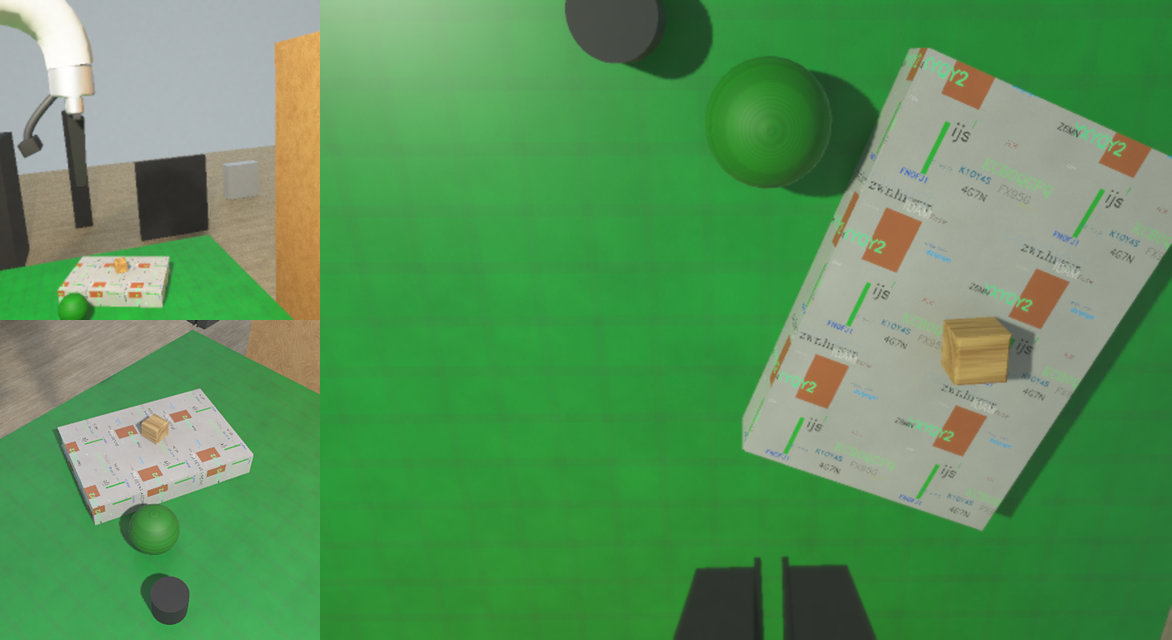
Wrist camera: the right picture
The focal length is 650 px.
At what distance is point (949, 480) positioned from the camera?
14.05 inches

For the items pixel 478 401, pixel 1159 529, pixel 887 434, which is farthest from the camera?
pixel 1159 529

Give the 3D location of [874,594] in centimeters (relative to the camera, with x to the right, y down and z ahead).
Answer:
(8.5, 18.3, 43.1)

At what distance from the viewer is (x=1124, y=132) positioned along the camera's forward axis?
32.1 centimetres

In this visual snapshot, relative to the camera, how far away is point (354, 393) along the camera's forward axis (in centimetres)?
37.3

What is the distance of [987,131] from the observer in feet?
0.94

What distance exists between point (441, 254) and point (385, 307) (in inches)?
1.83

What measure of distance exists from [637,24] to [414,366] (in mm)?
227

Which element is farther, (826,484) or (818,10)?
(826,484)

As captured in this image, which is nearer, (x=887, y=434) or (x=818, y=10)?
(x=818, y=10)

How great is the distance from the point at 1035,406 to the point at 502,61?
31.7 cm

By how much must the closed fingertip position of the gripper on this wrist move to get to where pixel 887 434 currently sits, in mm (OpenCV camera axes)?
(72, 23, 258)

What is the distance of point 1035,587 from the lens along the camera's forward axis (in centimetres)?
42.9

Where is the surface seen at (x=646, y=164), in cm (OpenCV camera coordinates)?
(-5.0, -7.8, 32.5)

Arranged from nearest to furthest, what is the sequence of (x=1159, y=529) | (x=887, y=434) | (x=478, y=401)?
(x=887, y=434), (x=478, y=401), (x=1159, y=529)

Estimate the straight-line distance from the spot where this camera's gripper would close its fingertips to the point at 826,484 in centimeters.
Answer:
32.0

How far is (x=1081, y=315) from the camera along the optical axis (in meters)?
0.32

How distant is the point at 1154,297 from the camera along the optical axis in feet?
1.16

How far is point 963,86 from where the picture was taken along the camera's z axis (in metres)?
0.28

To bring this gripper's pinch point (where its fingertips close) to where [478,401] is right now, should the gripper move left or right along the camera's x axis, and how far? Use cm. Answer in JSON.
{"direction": "left", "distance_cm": 15.9}

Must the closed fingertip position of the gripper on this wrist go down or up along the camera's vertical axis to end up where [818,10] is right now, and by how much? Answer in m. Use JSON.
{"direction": "up", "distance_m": 0.181}

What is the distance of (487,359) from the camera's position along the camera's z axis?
365 mm

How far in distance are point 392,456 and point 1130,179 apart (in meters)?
0.42

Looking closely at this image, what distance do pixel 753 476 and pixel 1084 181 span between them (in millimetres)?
240

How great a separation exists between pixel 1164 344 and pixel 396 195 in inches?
16.60

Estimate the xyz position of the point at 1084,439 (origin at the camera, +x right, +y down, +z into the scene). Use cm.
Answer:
(20.2, 7.1, 38.7)

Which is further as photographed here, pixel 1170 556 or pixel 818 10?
pixel 1170 556
